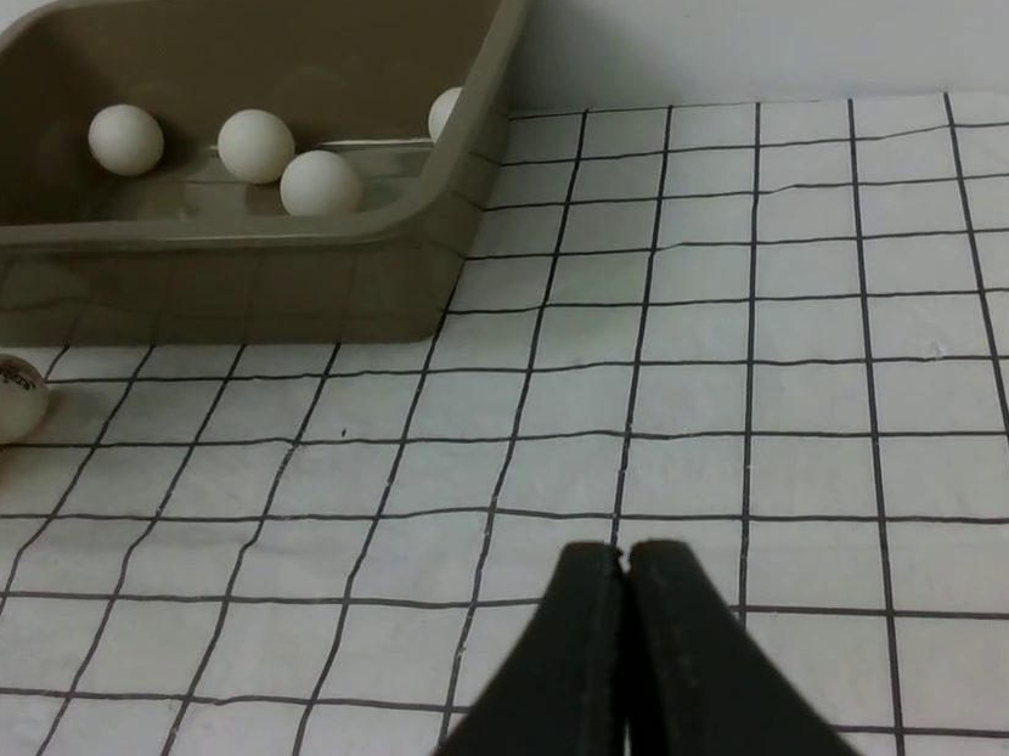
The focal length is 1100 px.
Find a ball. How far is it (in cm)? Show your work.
Position in the image: (124, 128)
Opposite edges: (125, 105), (125, 175)
Apparent size = 175 - 105 = 70 px
True size: about 4.0 cm
Distance = focal length * true size / apparent size = 1100 * 4.0 / 70 = 62.9 cm
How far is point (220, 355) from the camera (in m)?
0.52
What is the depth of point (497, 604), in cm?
39.2
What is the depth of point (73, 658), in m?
0.41
